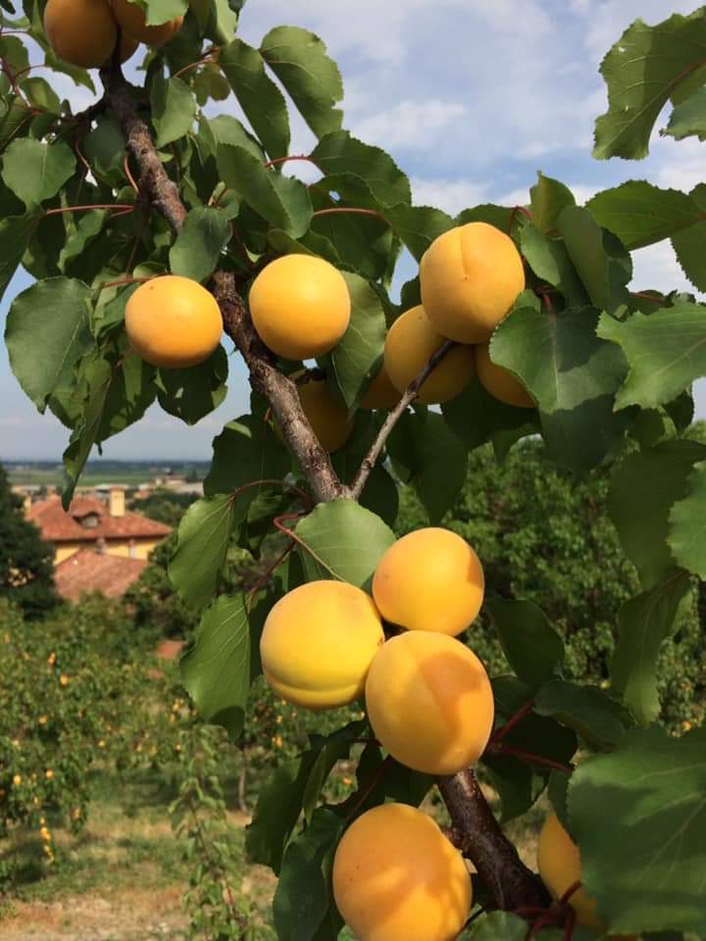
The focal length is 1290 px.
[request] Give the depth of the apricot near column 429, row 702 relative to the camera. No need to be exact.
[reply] 45 cm
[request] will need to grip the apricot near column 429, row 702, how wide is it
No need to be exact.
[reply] 4 cm
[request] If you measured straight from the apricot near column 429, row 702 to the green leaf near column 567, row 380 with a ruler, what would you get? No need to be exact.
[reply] 13 cm
